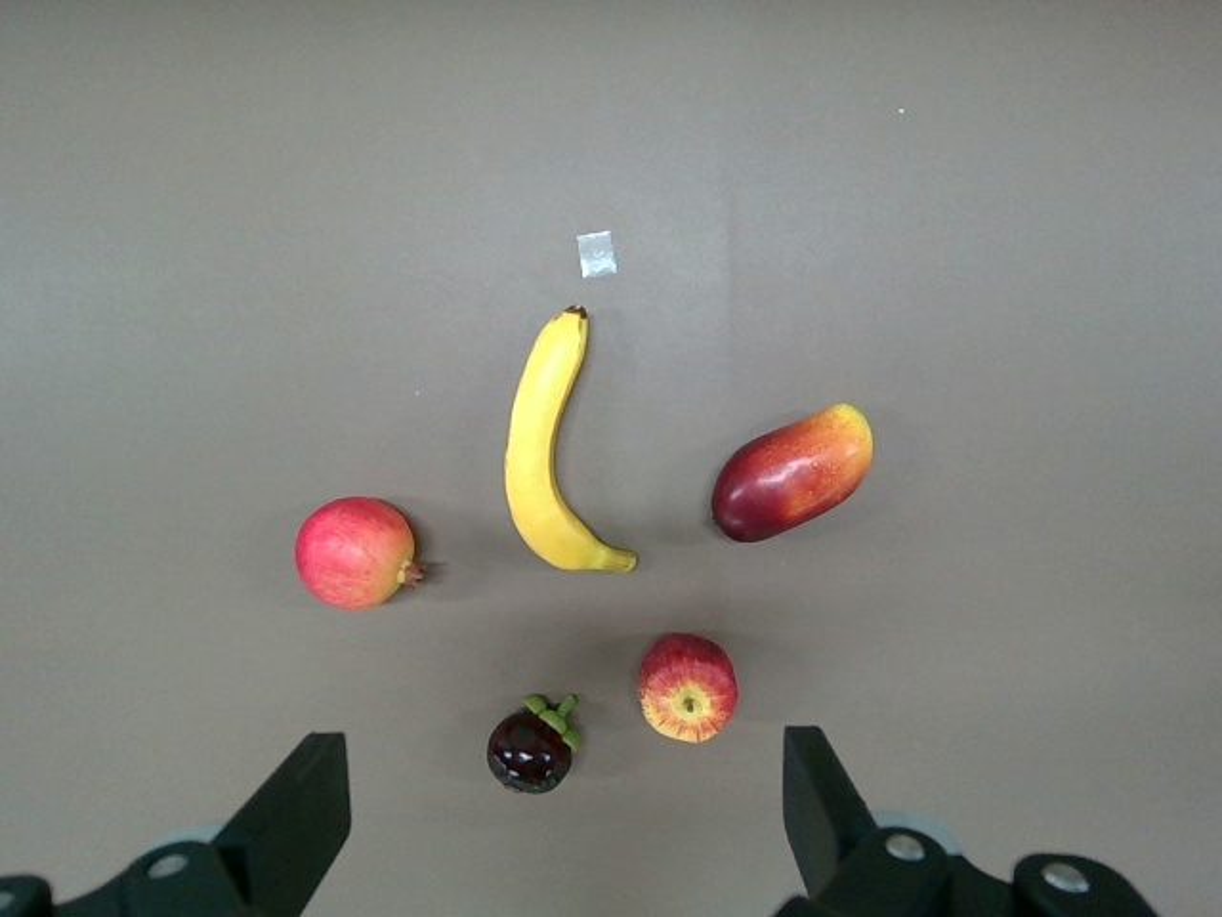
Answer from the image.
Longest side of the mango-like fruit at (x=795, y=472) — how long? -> About 4.5 in
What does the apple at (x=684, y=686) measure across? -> About 2.7 in
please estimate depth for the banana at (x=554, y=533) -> About 20.2 in
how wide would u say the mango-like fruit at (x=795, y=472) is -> About 2.4 in
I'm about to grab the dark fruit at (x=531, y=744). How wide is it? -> About 2.5 in
